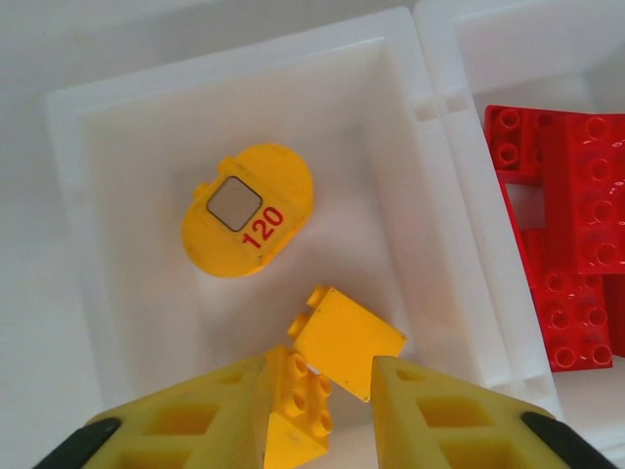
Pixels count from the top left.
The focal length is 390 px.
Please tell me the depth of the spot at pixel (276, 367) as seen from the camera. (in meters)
It's 0.146 m away.
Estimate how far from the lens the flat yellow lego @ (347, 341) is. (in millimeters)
That's 161 mm.
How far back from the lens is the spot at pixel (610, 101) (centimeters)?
Somewhere near 17.8 cm.
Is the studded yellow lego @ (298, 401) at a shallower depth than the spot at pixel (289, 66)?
no
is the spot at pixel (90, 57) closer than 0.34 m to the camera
yes
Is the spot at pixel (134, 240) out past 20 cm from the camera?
no
